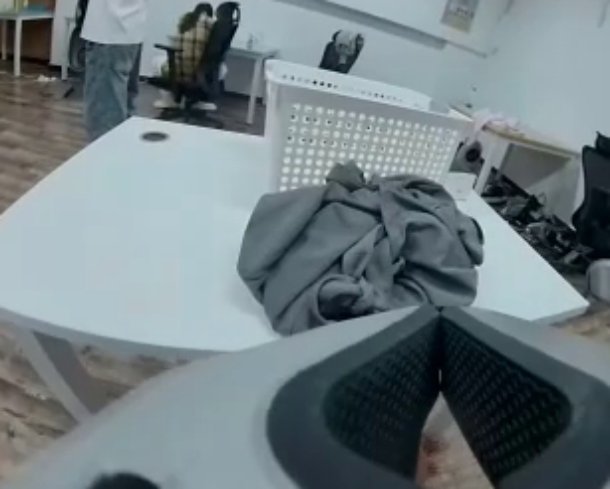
(1) What is the range offset of the surface at (537, 126) behind the garment @ (356, 249)?
Solution: Approx. 1.88 meters
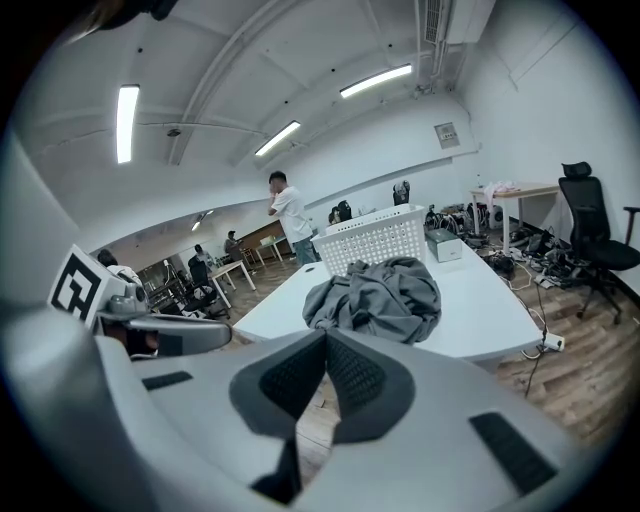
(2) What is the range offset of the surface at (339, 155) behind the surface at (448, 252)?
Solution: Approx. 3.00 meters
